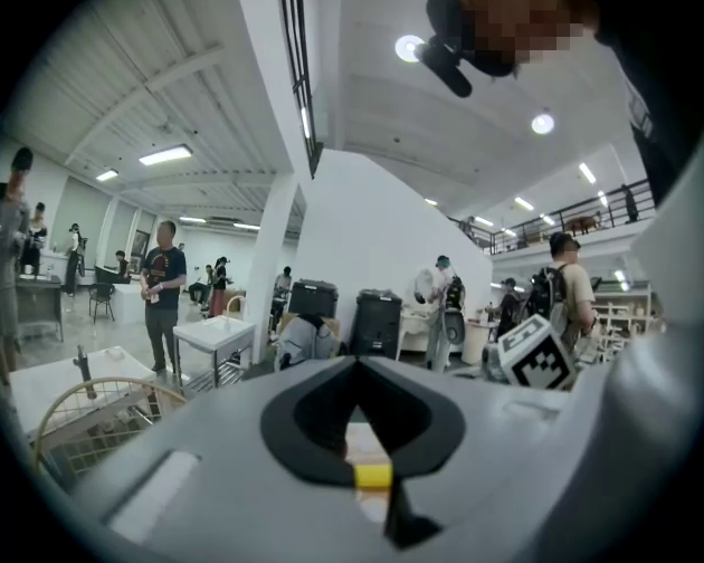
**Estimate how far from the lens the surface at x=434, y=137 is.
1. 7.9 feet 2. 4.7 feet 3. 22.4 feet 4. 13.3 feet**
4. 13.3 feet

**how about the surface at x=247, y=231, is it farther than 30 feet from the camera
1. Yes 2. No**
2. No

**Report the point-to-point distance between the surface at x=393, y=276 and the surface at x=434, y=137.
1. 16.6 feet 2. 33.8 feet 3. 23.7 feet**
1. 16.6 feet

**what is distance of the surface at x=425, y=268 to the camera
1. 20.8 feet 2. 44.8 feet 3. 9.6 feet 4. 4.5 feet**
3. 9.6 feet

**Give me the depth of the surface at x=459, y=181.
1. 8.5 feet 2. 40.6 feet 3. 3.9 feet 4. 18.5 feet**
4. 18.5 feet

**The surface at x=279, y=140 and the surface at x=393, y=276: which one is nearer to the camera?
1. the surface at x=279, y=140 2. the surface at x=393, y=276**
1. the surface at x=279, y=140

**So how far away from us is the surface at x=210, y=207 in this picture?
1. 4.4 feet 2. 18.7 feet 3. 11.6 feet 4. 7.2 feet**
3. 11.6 feet

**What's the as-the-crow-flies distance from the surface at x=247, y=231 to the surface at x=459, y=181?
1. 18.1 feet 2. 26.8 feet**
2. 26.8 feet

